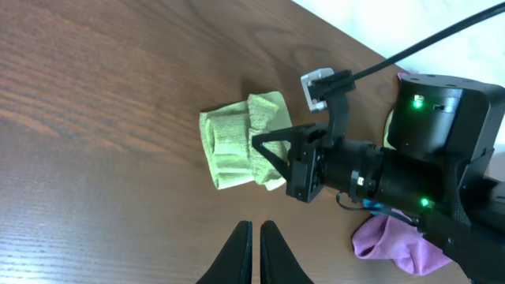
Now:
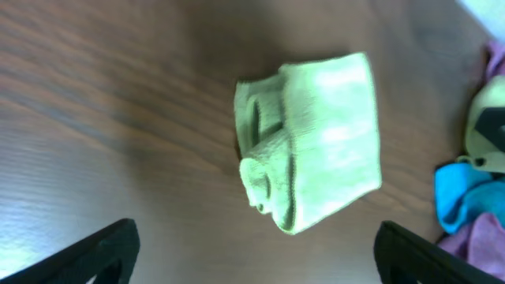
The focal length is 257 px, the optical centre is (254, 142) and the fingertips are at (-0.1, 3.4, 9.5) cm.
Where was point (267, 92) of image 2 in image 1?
[218, 116]
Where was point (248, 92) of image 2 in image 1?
[206, 117]
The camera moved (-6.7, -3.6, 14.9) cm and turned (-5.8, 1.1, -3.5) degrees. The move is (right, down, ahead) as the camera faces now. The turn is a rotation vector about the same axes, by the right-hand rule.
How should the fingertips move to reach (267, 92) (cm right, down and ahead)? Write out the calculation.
In image 1: (218, 116)
Lens distortion: small
Corrected for the turn = (218, 116) rotated by (5.8, -1.1, 3.5) degrees = (215, 87)
Shift in x = 215 - 267 = -52 px
Pixels from centre = 215 - 254 = -39 px
Depth = (focal length * move right - pixels from centre * move ahead) / shift = (257 * (-6.7) - (-39) * 14.9) / (-52) = (-1721.9 - (-581.1)) / (-52) = -1140.8 / (-52) = 21.9 cm
Right of the camera = (x - centre x) * depth / focal length = (267 - 254) * 21.9 / 257 = 1.1 cm
Down from the camera = (y - centre y) * depth / focal length = (92 - 142) * 21.9 / 257 = -4.3 cm
From the fingertips = (right, down, depth) - fingertips = (1.1, -4.3, 21.9) - (-0.1, 3.4, 9.5) = (1.2, -7.7, 12.4) cm
Between the fingers? no
